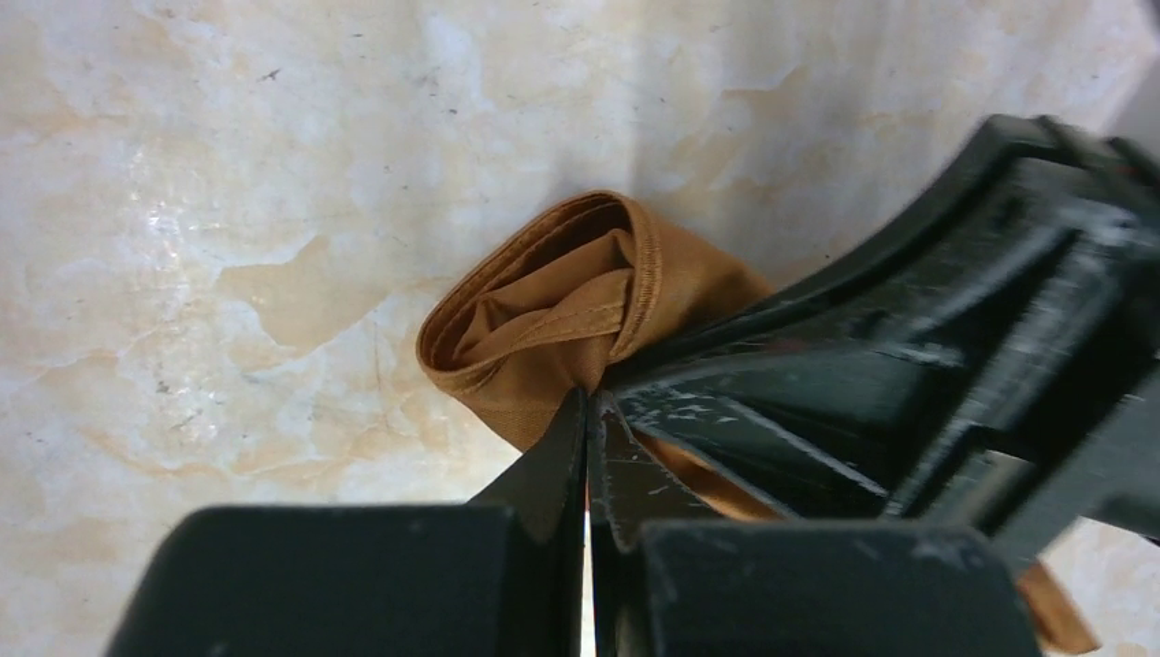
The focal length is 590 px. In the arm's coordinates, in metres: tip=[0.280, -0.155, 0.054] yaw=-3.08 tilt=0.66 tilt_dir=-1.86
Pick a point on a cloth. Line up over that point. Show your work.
Cloth: at (602, 279)
Where the gripper would land: (557, 358)
Gap right in the picture ≈ 0.005 m
Gap up in the picture ≈ 0.032 m
Picture right, in the arm's axes = (cos(yaw), sin(yaw)) = (cos(-3.08), sin(-3.08)) = (-0.998, -0.062)
Picture up, in the arm's axes = (-sin(yaw), cos(yaw)) = (0.062, -0.998)
Move = gap right × picture right + gap up × picture up = 0.005 × (-0.998, -0.062) + 0.032 × (0.062, -0.998) = (-0.003, -0.032) m
New position = tip + move = (0.280, -0.155) + (-0.003, -0.032) = (0.277, -0.187) m
Length of the move = √((-0.003)² + (-0.032)²) = 0.032 m
Lined up before moving (within 0.02 m)? 0.032 ≥ 0.02, so no
